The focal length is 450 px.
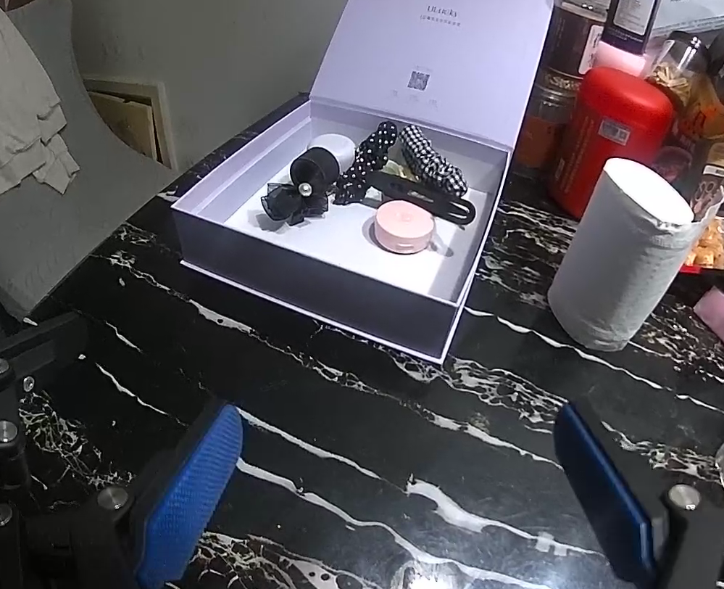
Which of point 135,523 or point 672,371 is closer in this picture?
point 135,523

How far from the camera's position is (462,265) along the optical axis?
0.363 m

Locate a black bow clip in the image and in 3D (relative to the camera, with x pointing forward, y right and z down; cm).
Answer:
(293, 204), at (36.2, -5.8, -7.4)

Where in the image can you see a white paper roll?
(618, 261)

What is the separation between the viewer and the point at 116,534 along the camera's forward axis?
6.4cm

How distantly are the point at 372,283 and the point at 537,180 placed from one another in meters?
0.305

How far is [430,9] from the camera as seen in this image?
0.402 m

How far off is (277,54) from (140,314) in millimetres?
583

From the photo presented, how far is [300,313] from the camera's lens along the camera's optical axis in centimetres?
32.4

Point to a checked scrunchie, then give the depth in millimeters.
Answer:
(430,157), 382 millimeters

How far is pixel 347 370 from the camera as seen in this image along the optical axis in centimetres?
29.4

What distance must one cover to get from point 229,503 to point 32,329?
0.514ft

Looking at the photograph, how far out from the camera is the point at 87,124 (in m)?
0.814

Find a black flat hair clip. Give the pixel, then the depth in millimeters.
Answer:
(422, 200), 377 millimeters

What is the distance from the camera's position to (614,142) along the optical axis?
35.2 centimetres

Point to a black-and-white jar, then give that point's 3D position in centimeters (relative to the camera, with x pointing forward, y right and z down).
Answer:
(318, 161), at (38.7, -4.0, -11.9)

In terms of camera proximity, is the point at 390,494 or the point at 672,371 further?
the point at 672,371

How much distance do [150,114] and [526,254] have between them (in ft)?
2.962

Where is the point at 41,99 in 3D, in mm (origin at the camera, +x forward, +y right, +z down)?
(693, -686, -397)

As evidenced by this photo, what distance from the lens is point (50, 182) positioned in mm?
749

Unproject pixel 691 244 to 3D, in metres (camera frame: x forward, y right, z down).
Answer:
(0.244, 0.225, -0.033)

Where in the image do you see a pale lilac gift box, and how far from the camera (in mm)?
[322,299], 307 mm

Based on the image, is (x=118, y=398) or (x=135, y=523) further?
(x=118, y=398)
